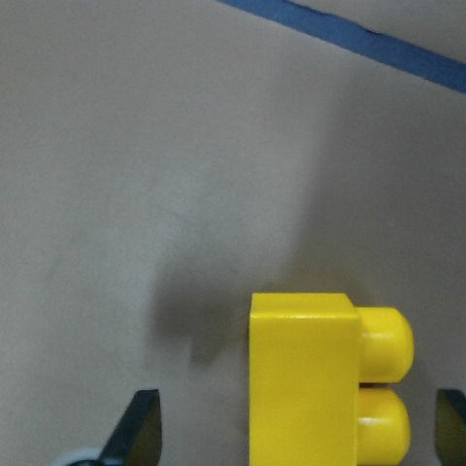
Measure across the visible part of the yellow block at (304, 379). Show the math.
Actual span ≈ 5.4 cm
Opposite edges: (249, 379), (400, 379)
Apparent span = 400 − 249 = 151 px
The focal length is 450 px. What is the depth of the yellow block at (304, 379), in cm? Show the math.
Depth = focal length × actual span / apparent span = 450 × 5.4 / 151 = 16.1 cm
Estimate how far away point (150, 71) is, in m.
0.17
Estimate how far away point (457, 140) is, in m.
0.17
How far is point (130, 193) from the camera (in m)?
0.18
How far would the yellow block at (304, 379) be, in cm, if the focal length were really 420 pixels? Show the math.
Depth = focal length × actual span / apparent span = 420 × 5.4 / 151 = 15.0 cm
